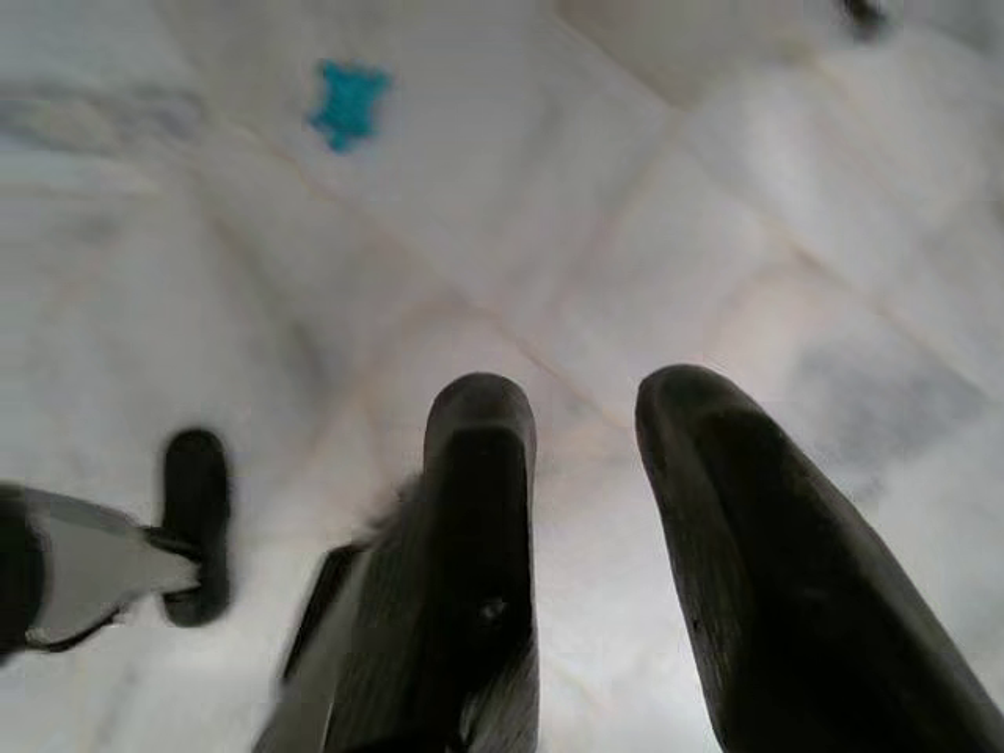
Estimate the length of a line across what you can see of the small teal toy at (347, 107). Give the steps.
Actual span ~ 9.0 cm
Endpoints: (339, 150), (356, 64)
Span in pixels = sqrt((356 - 339)**2 + (150 - 64)**2) = 88 px
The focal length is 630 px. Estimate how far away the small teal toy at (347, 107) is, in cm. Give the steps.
Depth = focal length * actual span / span in pixels = 630 * 9.0 / 88 = 64.4 cm
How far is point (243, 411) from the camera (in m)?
0.651
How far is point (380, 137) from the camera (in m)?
0.650
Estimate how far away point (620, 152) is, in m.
0.646
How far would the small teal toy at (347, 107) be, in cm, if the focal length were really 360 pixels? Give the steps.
Depth = focal length * actual span / span in pixels = 360 * 9.0 / 88 = 36.8 cm
